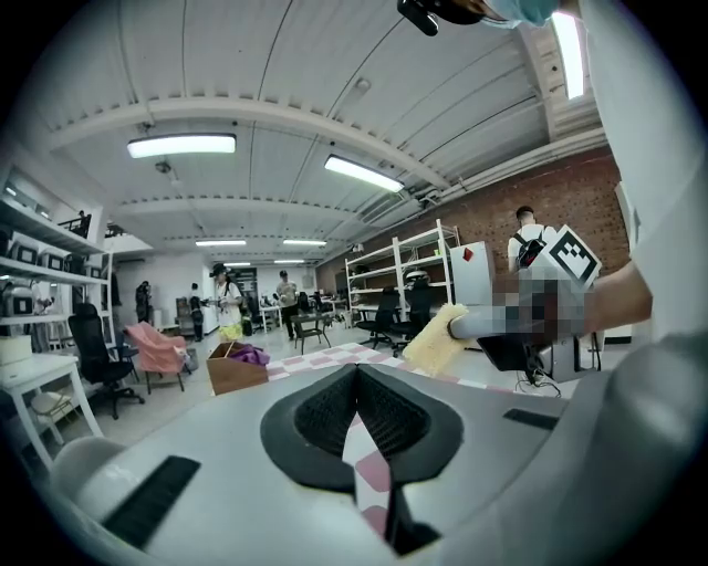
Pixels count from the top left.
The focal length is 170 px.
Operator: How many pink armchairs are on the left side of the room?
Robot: One
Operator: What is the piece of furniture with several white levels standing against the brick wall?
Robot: A shelving unit
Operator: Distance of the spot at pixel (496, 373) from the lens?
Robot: Roughly 4.6 ft from the viewpoint.
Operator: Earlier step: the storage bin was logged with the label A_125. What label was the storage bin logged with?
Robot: A_125
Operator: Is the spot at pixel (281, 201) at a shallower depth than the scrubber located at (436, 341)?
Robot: No.
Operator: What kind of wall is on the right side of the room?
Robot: A brick wall
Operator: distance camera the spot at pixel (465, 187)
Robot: It's roughly 7.3 ft from the lens.
